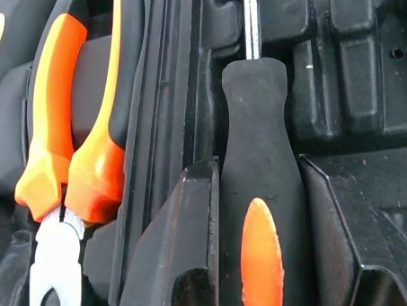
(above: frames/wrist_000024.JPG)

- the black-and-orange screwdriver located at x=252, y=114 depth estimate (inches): 3.6
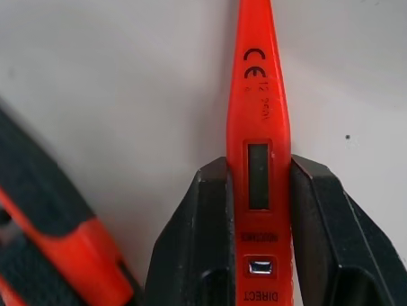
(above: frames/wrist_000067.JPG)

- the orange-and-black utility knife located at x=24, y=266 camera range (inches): 3.6
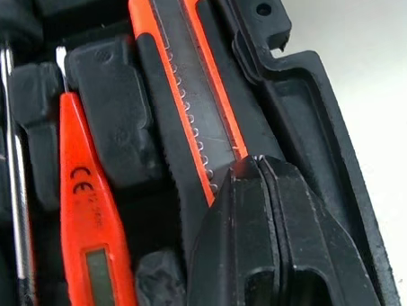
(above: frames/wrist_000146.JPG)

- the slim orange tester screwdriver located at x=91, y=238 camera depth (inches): 4.1
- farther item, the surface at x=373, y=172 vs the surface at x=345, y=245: surface at x=373, y=172
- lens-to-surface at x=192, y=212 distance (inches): 4.1
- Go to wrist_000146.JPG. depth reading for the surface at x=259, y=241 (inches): 2.5
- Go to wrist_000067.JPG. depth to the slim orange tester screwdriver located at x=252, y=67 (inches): 3.5
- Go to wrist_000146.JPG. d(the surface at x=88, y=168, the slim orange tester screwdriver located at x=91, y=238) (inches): 0.8
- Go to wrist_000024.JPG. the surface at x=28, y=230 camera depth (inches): 5.1
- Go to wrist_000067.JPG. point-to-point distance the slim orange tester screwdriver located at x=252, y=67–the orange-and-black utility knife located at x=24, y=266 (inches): 3.0
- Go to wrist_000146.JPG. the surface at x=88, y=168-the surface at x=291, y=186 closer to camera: surface at x=291, y=186
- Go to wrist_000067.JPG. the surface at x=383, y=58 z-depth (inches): 3.7
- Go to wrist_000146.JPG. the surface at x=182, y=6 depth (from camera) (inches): 4.9
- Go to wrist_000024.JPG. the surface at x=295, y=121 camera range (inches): 4.0
